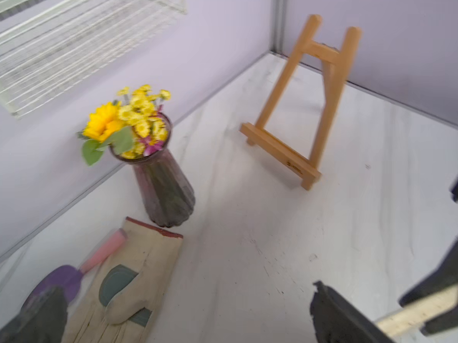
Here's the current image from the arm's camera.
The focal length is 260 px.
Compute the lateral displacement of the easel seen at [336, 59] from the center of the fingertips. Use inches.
9in to the right
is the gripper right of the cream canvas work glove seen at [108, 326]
yes
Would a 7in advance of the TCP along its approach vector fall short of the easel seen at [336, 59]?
yes
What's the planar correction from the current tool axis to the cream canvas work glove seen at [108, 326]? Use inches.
6in to the left / 13in down
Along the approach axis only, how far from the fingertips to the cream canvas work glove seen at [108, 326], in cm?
20cm
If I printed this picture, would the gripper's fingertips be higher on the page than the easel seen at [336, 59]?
no
